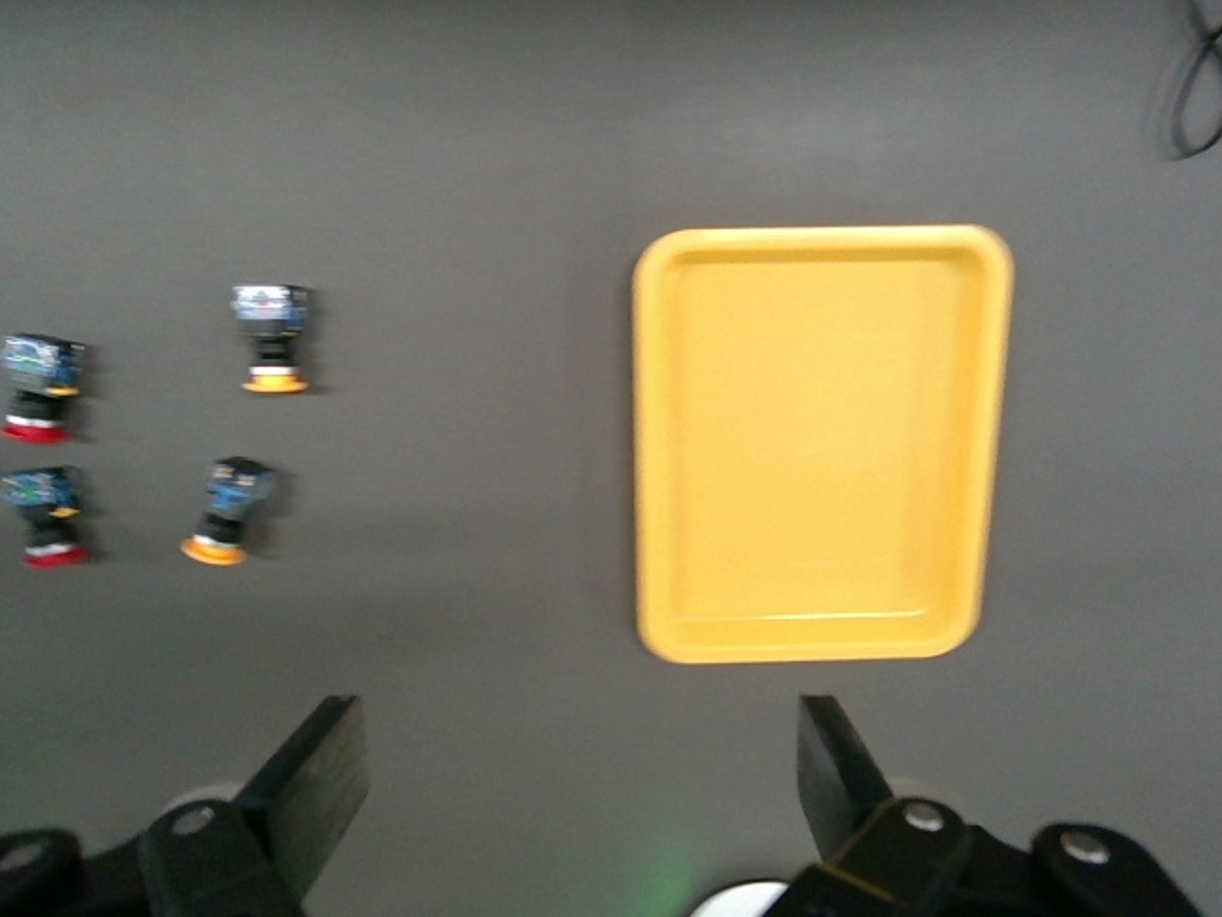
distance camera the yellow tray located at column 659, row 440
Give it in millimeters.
~555 mm

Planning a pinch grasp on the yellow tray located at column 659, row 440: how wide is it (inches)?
~10.8 in

